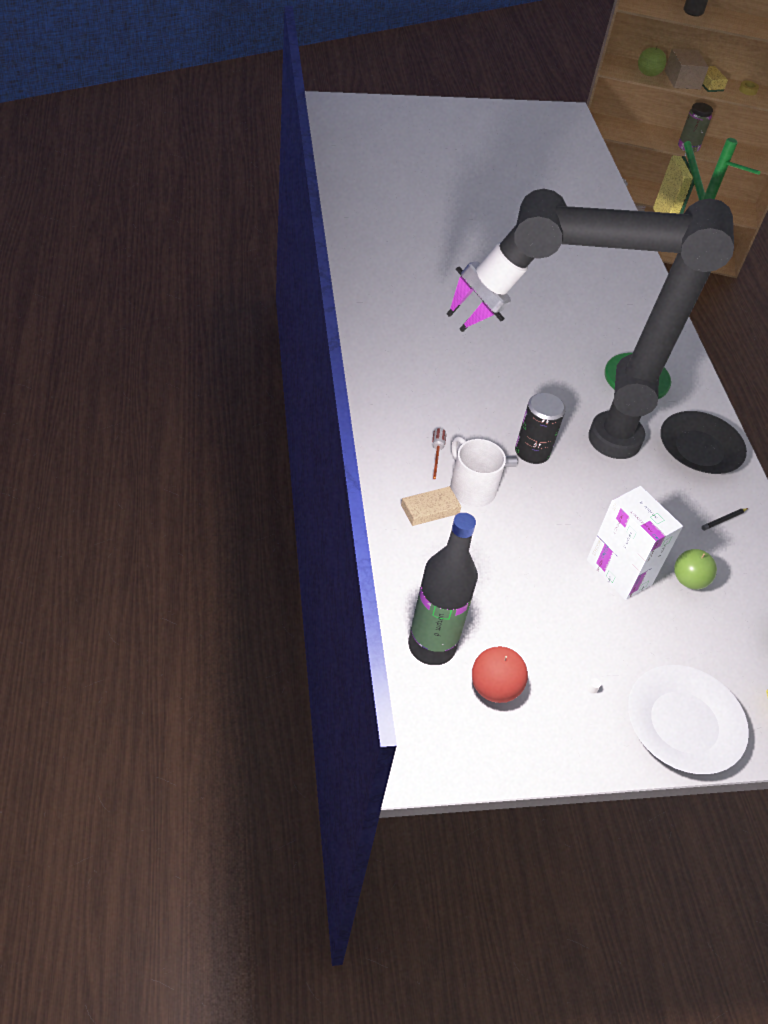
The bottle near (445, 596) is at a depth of 4.6 ft.
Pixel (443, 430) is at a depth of 6.0 ft.
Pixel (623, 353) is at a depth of 6.7 ft.
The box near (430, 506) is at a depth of 5.6 ft.
